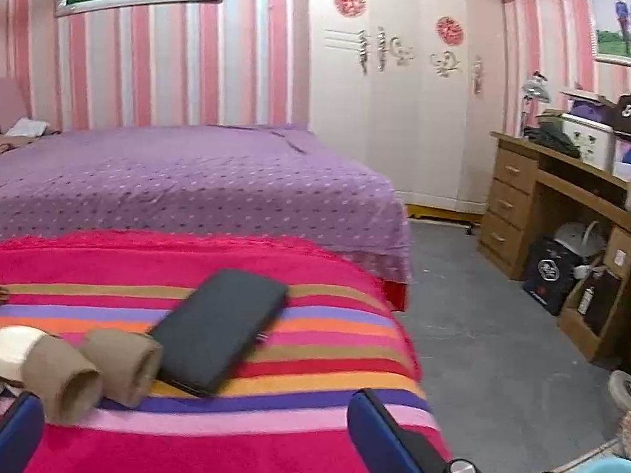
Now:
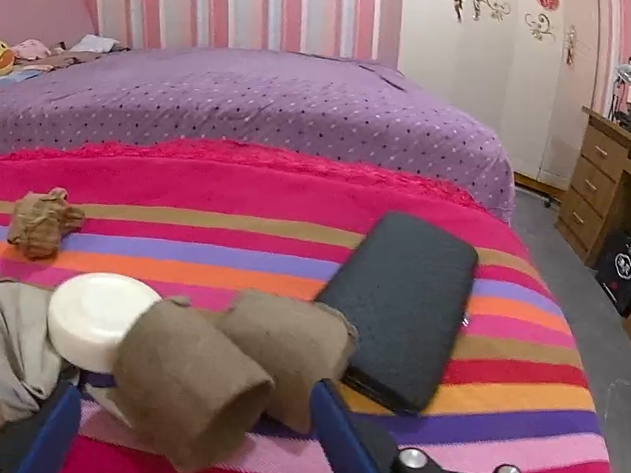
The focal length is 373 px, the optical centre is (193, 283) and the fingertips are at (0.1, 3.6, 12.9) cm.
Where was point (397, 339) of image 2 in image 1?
[198, 351]
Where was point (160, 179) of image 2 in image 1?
[62, 263]
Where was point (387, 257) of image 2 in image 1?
[207, 301]
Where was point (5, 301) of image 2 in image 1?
out of view
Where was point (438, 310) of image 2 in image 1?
[237, 330]
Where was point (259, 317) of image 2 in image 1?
[100, 341]
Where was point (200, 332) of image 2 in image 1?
[61, 349]
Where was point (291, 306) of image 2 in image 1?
[122, 335]
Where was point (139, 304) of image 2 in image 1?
[37, 342]
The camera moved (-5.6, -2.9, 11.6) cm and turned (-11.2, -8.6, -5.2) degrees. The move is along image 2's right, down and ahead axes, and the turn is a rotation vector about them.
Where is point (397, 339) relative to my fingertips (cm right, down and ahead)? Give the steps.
In image 1: (198, 351)
Lens distortion: too large to triangulate
Depth by eye: about 15.9 cm
Right of the camera: about 9.8 cm
Down from the camera: about 2.7 cm
Offset = (right, down, depth) - fingertips = (9.8, 2.7, 15.9) - (0.1, 3.6, 12.9) = (9.7, -0.9, 3.0) cm
Between the fingers? no
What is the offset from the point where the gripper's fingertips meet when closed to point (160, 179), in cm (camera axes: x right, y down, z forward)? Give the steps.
In image 1: (62, 263)
Lens distortion: too large to triangulate
Depth by eye: about 29.2 cm
Right of the camera: about -2.6 cm
Down from the camera: about -8.4 cm
Offset = (right, down, depth) - fingertips = (-2.6, -8.4, 29.2) - (0.1, 3.6, 12.9) = (-2.7, -12.0, 16.3) cm
Between the fingers? no
